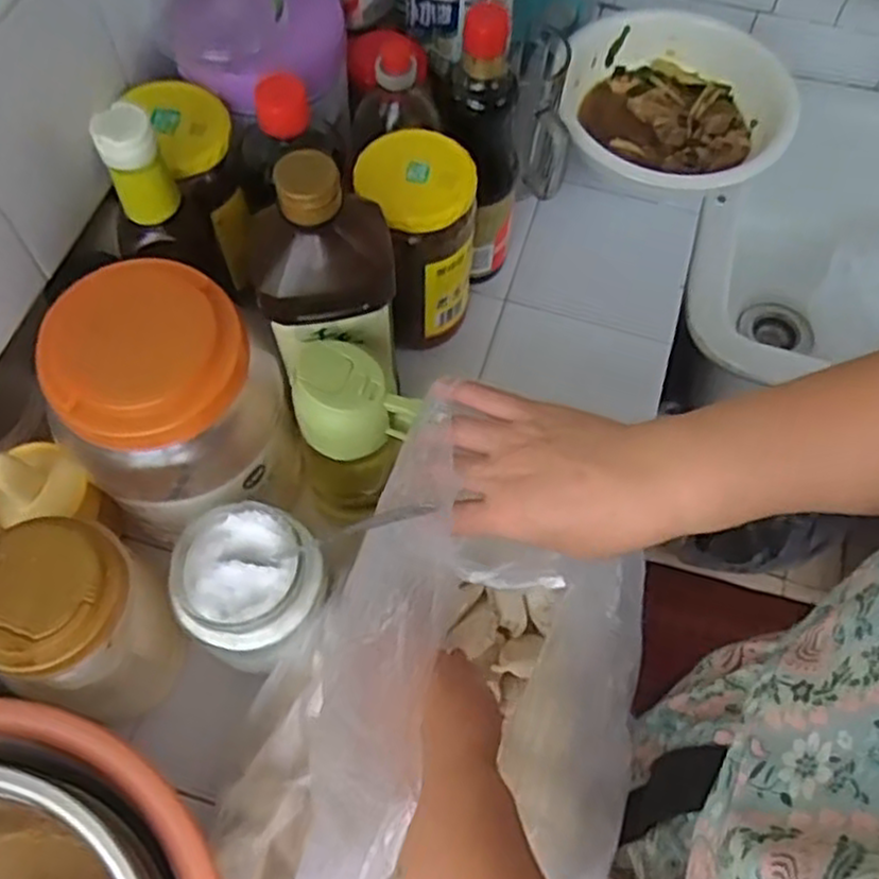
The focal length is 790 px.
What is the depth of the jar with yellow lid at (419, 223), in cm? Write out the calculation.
Opposite edges: (395, 131), (451, 337)
True size ≈ 16.2 cm
Size in the image = sqrt((451 - 395)^2 + (337 - 131)^2) = 213 px
Distance = focal length * true size / size in the image = 790 * 16.2 / 213 = 60.1 cm
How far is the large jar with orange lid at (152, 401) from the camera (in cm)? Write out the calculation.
Opposite edges: (99, 268), (173, 542)
True size ≈ 18.9 cm
Size in the image = sqrt((173 - 99)^2 + (542 - 268)^2) = 284 px
Distance = focal length * true size / size in the image = 790 * 18.9 / 284 = 52.6 cm
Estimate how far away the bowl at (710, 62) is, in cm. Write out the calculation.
Opposite edges: (560, 100), (800, 100)
True size ≈ 22.3 cm
Size in the image = 800 - 560 = 240 px
Distance = focal length * true size / size in the image = 790 * 22.3 / 240 = 73.4 cm
